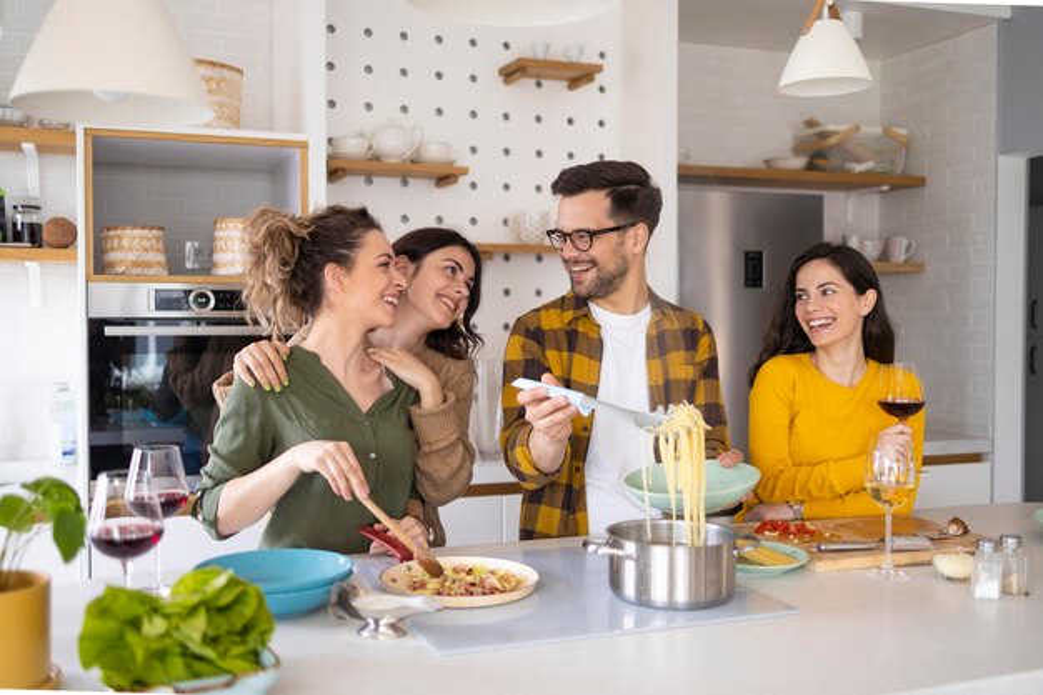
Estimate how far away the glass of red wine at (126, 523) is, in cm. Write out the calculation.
Edges: (132, 478), (125, 586)
True span ≈ 15.1 cm
Span in pixels = √((132 - 125)² + (586 - 478)²) = 108 px
Focal length ≈ 1050 px
Distance from the camera = focal length · true span / span in pixels = 1050 · 15.1 / 108 = 146.8 cm
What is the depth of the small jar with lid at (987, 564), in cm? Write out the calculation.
Edges: (988, 538), (986, 599)
True span ≈ 10.7 cm
Span in pixels = √((988 - 986)² + (599 - 538)²) = 61 px
Distance from the camera = focal length · true span / span in pixels = 1050 · 10.7 / 61 = 184.2 cm
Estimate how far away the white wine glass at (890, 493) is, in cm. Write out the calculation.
Edges: (891, 427), (891, 578)
True span ≈ 28.8 cm
Span in pixels = 578 - 427 = 151 px
Distance from the camera = focal length · true span / span in pixels = 1050 · 28.8 / 151 = 200.3 cm
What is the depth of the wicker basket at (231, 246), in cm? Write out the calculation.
Edges: (229, 217), (229, 276)
True span ≈ 20.5 cm
Span in pixels = 276 - 217 = 59 px
Distance from the camera = focal length · true span / span in pixels = 1050 · 20.5 / 59 = 364.8 cm
